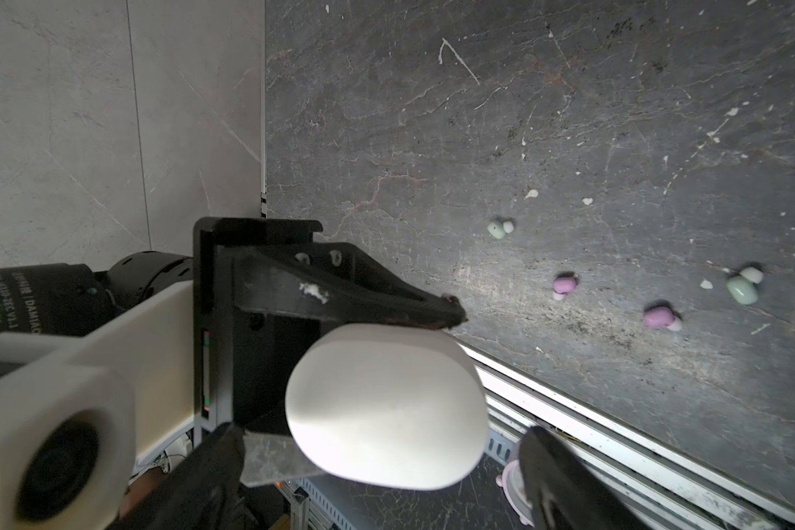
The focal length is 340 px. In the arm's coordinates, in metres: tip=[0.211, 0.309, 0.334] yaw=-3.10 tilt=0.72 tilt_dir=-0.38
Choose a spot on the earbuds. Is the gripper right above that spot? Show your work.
Earbuds: at (657, 317)
Going straight down, the gripper lands at: (382, 438)
Offset right in the picture ≈ 0.070 m
Offset up in the picture ≈ -0.049 m, ignoring height (the point only appears above the landing spot because of the viewpoint)
Picture right, in the arm's axes = (cos(yaw), sin(yaw)) = (cos(-3.10), sin(-3.10)) = (-0.999, -0.042)
Picture up, in the arm's axes = (-sin(yaw), cos(yaw)) = (0.042, -0.999)
Move = offset right · picture right + offset up · picture up = 0.070 · (-0.999, -0.042) + (-0.049) · (0.042, -0.999) = (-0.072, 0.046) m
New position = tip + move = (0.211, 0.309) + (-0.072, 0.046) = (0.139, 0.355) m
Length of the move = √((-0.072)² + 0.046²) = 0.085 m
Lined up (within 0.02 m)? 0.085 ≥ 0.02, so no
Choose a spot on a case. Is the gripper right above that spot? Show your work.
Case: at (385, 404)
Going straight down, the gripper lands at: (382, 438)
Offset right in the picture ≈ -0.001 m
Offset up in the picture ≈ 0.008 m
Picture right, in the arm's axes = (cos(yaw), sin(yaw)) = (cos(-3.10), sin(-3.10)) = (-0.999, -0.042)
Picture up, in the arm's axes = (-sin(yaw), cos(yaw)) = (0.042, -0.999)
Move = offset right · picture right + offset up · picture up = -0.001 · (-0.999, -0.042) + 0.008 · (0.042, -0.999) = (0.001, -0.008) m
New position = tip + move = (0.211, 0.309) + (0.001, -0.008) = (0.212, 0.301) m
Length of the move = √(0.001² + (-0.008)²) = 0.008 m
Lined up (within 0.02 m)? 0.008 < 0.02, so yes
